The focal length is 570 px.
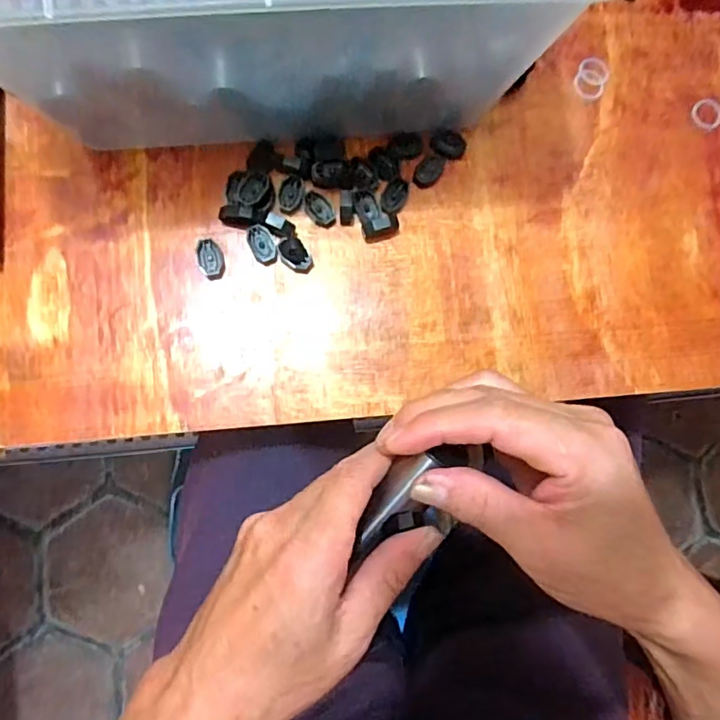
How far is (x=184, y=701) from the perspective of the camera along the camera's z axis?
243mm

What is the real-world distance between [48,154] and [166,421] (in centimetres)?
17.4

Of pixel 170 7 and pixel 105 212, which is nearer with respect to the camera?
pixel 170 7

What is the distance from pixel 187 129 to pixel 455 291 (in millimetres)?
183

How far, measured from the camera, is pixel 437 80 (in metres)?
0.292

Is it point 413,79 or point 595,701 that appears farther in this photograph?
point 595,701

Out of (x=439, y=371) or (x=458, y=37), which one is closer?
(x=458, y=37)

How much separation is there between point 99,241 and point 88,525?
736 millimetres

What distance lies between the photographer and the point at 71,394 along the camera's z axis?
0.318 m

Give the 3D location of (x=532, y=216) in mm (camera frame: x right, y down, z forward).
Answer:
(107, -89, 353)

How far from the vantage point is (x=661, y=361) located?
34.8 centimetres

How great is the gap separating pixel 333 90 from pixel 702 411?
0.983 metres

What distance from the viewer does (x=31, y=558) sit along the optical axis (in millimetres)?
904

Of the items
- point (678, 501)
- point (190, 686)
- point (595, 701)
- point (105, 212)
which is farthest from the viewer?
point (678, 501)

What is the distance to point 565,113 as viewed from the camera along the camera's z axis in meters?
0.360

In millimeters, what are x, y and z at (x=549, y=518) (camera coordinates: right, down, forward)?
(77, 64, 230)

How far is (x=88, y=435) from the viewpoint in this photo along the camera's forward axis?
317 mm

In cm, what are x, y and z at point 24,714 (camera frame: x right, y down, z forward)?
(-51.9, 54.9, 87.4)

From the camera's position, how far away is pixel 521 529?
22.9 cm

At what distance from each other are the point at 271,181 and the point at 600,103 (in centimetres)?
21.7

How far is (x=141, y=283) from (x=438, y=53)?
0.672 feet

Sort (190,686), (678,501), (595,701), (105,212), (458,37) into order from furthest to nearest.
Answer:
(678,501) → (595,701) → (105,212) → (458,37) → (190,686)

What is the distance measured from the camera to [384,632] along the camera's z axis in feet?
1.544
